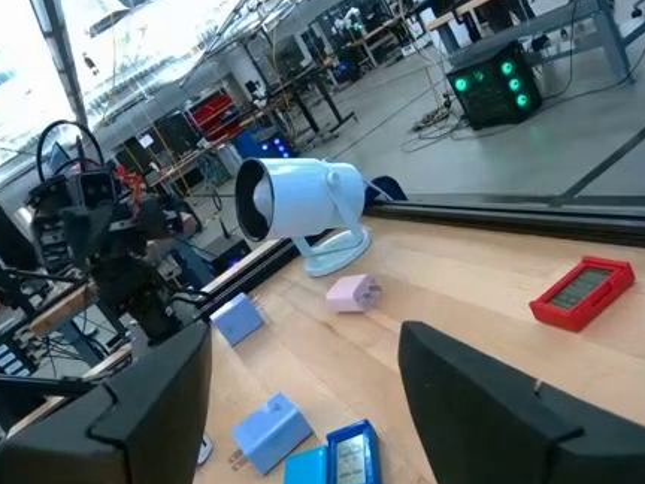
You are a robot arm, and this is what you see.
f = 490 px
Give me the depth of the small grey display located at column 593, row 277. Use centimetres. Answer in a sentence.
The small grey display located at column 593, row 277 has a depth from the camera of 34.4 centimetres.

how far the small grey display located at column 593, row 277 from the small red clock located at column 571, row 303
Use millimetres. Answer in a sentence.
The estimated distance from the small red clock located at column 571, row 303 to the small grey display located at column 593, row 277 is 29 millimetres.

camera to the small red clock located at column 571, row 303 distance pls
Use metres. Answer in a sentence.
In this image, the depth of the small red clock located at column 571, row 303 is roughly 0.337 metres.

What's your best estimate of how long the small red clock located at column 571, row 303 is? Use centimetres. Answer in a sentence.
Based on the photo, the length of the small red clock located at column 571, row 303 is estimated at 6.6 centimetres.

